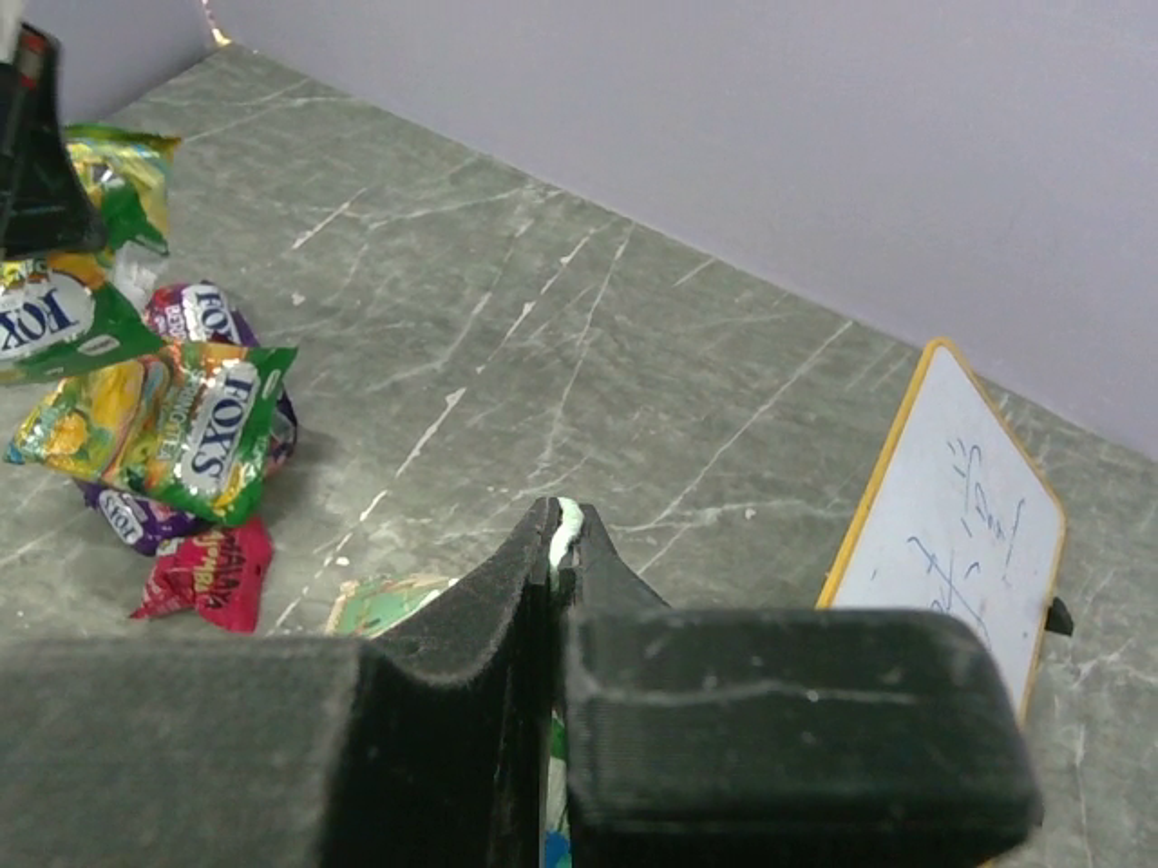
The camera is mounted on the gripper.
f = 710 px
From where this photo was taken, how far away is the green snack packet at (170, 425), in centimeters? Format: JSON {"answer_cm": 48}
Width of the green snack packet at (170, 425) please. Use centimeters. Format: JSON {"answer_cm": 14}
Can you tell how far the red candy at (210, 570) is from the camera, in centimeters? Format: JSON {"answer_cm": 47}
